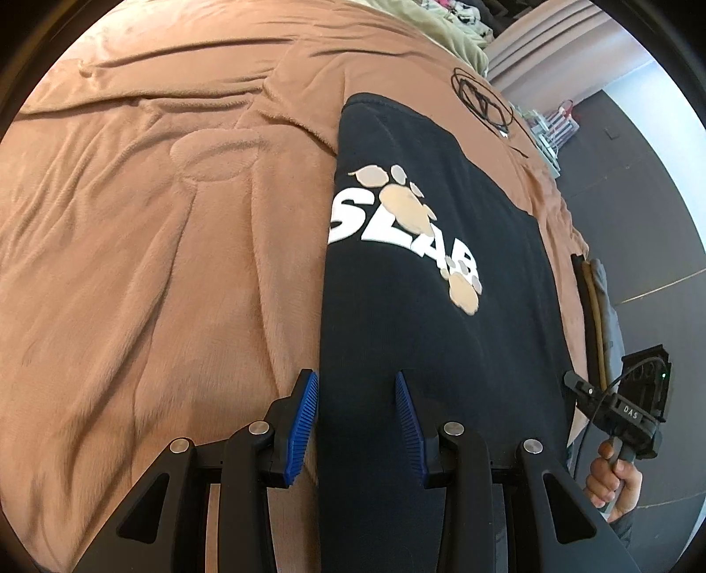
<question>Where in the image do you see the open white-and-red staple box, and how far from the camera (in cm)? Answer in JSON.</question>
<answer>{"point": null, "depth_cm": null}</answer>
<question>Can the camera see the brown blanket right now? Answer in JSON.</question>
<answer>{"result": true}</answer>
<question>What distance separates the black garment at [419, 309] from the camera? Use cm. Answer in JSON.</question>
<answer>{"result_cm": 12.8}</answer>
